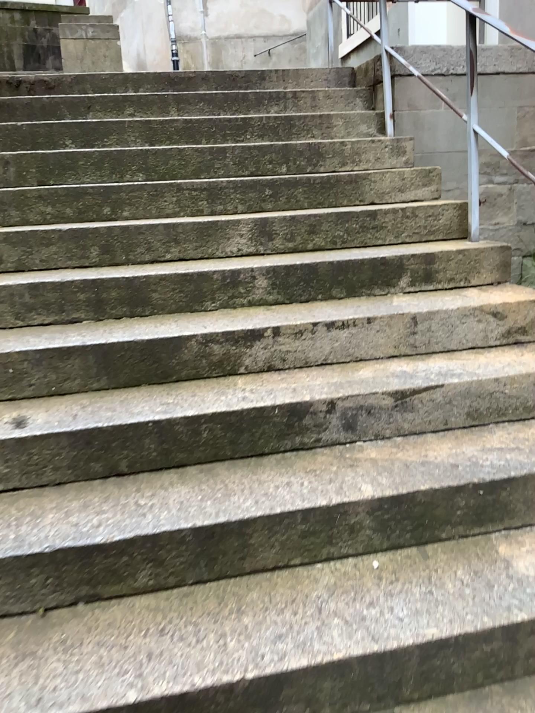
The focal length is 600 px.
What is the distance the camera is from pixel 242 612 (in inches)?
54.4

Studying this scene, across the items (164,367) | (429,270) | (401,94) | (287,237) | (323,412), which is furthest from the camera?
(401,94)

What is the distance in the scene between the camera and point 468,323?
2.18 meters

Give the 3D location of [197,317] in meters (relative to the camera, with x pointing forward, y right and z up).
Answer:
(2.15, -0.25, 0.11)

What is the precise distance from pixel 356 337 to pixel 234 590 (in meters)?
0.99

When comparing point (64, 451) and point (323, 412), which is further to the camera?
point (323, 412)

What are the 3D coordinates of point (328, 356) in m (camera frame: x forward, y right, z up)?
(2.09, 0.22, -0.03)

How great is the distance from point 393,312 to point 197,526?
1069 mm

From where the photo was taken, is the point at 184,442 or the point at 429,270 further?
the point at 429,270

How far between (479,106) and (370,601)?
3.27m

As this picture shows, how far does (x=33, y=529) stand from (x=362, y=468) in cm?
89

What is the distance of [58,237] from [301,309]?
42.6 inches

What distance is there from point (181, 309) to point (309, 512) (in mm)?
1020

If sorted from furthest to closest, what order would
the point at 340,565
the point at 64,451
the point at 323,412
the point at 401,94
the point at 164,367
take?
1. the point at 401,94
2. the point at 164,367
3. the point at 323,412
4. the point at 64,451
5. the point at 340,565

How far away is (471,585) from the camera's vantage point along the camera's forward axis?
145 cm

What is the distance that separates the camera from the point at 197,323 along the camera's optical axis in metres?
2.08

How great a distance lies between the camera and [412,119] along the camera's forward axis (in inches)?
140

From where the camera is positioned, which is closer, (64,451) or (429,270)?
(64,451)

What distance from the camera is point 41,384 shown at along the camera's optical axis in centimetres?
190

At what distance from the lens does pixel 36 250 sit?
2.43 metres

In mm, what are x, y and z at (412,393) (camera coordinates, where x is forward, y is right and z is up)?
(1868, 457, -138)

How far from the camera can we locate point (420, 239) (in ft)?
9.21

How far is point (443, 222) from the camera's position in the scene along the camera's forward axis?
282cm
